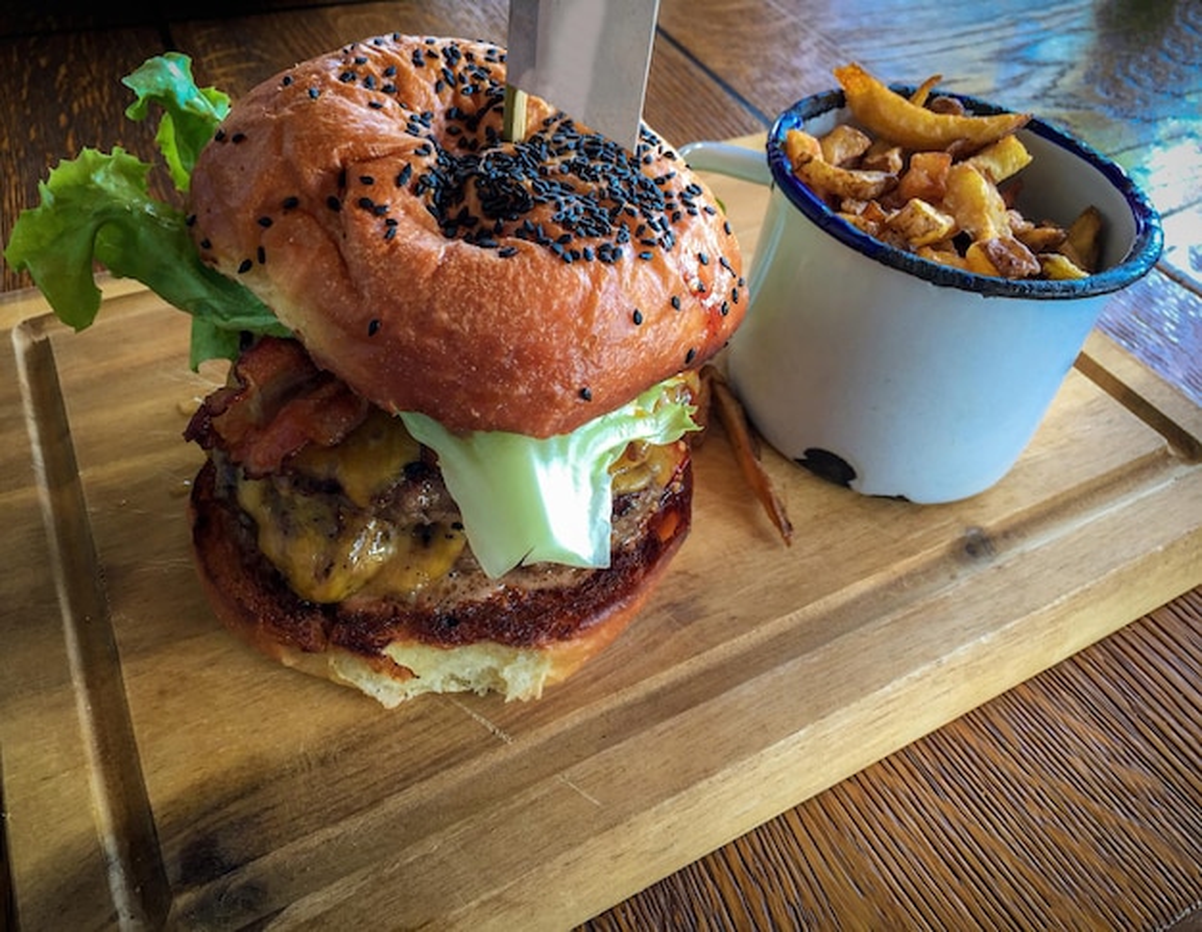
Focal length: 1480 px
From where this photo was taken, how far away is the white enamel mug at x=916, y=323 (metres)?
Close to 0.333 m.
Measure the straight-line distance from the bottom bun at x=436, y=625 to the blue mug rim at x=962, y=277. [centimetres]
About 13.5 cm.
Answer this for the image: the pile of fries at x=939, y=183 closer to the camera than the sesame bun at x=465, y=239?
No
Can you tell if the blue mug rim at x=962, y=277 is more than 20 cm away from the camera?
Yes
